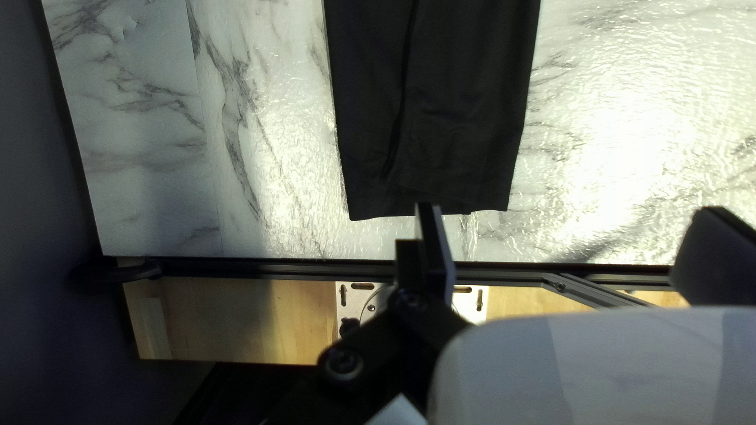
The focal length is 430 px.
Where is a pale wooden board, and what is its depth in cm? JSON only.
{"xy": [248, 320], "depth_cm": 57.4}
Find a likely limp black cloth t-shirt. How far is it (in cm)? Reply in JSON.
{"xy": [431, 56], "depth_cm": 43.3}
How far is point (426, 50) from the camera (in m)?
0.432
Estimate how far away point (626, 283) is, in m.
0.493
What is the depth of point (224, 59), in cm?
45.6
